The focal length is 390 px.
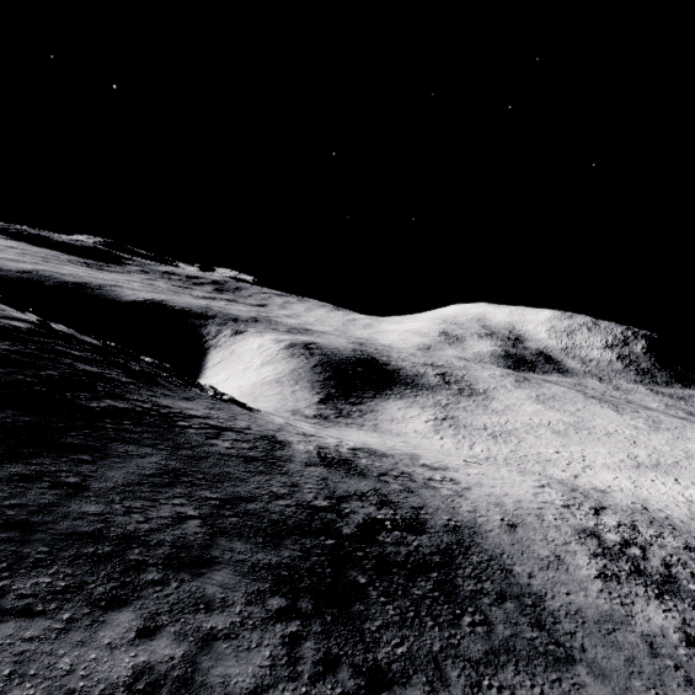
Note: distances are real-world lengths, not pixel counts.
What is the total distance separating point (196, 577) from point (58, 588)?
9.84 feet

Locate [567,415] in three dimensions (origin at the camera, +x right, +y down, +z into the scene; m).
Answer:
(43.35, 13.98, 78.97)

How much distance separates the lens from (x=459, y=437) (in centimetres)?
6066

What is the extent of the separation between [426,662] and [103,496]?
10090 millimetres

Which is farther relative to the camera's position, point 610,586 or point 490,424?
point 490,424

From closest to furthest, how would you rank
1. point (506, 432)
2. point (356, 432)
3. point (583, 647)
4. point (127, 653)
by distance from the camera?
point (127, 653) < point (583, 647) < point (356, 432) < point (506, 432)

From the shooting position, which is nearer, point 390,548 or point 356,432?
point 390,548

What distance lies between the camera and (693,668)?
14.3 meters

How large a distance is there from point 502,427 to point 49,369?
65.5 metres

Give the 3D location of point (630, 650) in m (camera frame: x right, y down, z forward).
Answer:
(10.31, 11.16, 14.23)

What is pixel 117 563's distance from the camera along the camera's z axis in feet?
29.3

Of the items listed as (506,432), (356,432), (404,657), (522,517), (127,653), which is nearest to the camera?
(127,653)

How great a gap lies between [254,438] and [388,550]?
9.60 metres

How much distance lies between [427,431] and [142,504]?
5486cm

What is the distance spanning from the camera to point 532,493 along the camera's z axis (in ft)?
96.9

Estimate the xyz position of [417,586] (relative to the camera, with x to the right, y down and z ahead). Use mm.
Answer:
(2434, 8471, 13497)

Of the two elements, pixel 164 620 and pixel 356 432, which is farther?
pixel 356 432

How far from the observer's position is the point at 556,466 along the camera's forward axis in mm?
48480

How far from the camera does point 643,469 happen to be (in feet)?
165

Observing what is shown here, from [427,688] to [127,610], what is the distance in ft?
23.9

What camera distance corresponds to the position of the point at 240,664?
306 inches

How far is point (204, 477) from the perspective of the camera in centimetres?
1457

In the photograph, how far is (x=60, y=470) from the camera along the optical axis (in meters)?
11.3
